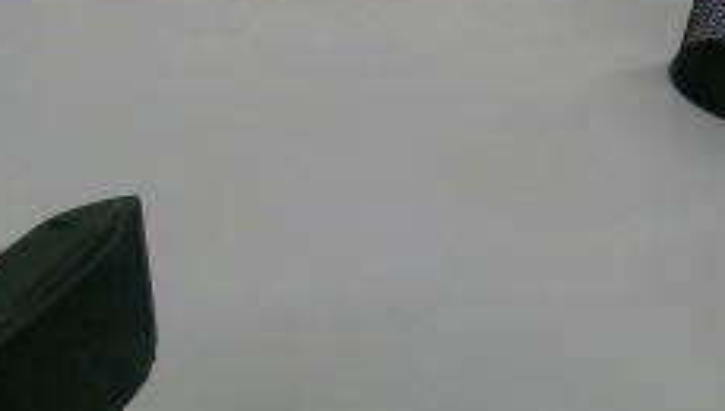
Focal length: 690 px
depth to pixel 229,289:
0.23 metres.
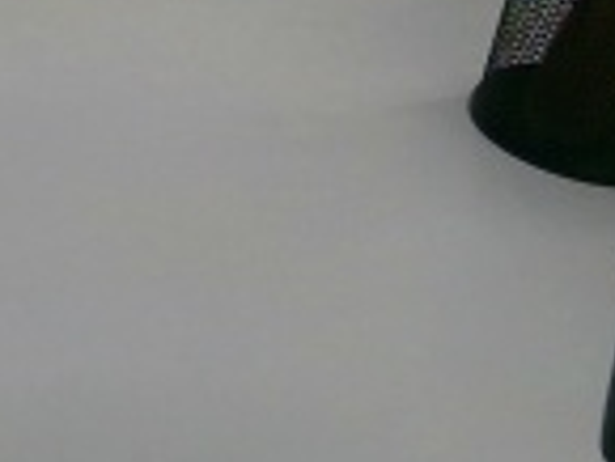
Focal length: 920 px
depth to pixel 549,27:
0.34 metres.
